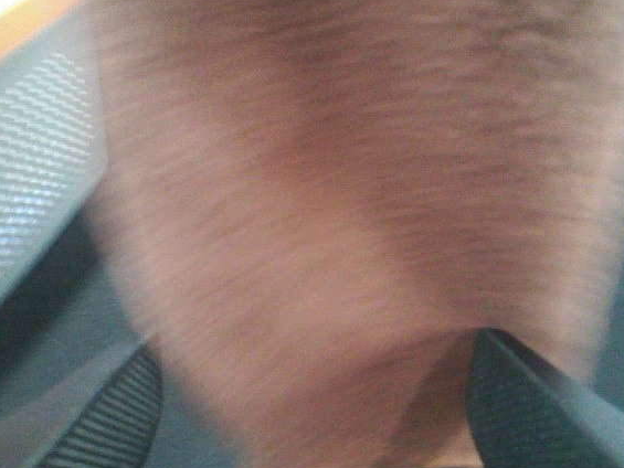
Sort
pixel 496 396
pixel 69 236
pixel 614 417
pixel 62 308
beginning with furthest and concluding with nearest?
1. pixel 69 236
2. pixel 62 308
3. pixel 496 396
4. pixel 614 417

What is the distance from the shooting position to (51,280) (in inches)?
15.44

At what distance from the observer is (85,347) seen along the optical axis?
35.5 centimetres

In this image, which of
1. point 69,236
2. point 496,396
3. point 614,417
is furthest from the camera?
point 69,236

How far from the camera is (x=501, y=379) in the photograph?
4.02 inches

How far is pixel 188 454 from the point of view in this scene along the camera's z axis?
0.986ft

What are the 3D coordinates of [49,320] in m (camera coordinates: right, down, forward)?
(-0.172, 0.057, 0.367)

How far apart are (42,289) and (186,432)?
0.157 meters

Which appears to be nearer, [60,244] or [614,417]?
[614,417]

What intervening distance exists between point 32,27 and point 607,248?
0.467 m

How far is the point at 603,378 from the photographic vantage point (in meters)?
0.371

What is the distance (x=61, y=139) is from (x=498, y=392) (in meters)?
0.417

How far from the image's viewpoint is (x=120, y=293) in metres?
0.393

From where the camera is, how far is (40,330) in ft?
1.188

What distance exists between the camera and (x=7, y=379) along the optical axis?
33.7 centimetres

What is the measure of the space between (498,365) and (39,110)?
1.281ft

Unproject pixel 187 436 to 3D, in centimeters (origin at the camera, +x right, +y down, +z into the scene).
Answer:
(-6.8, 11.1, 30.7)

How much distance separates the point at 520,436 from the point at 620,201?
1.586 ft

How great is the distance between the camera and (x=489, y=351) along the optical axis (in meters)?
0.108

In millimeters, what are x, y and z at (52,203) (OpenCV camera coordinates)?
(-201, -24, 432)

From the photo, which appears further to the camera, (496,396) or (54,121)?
(54,121)

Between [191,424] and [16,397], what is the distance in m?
0.107
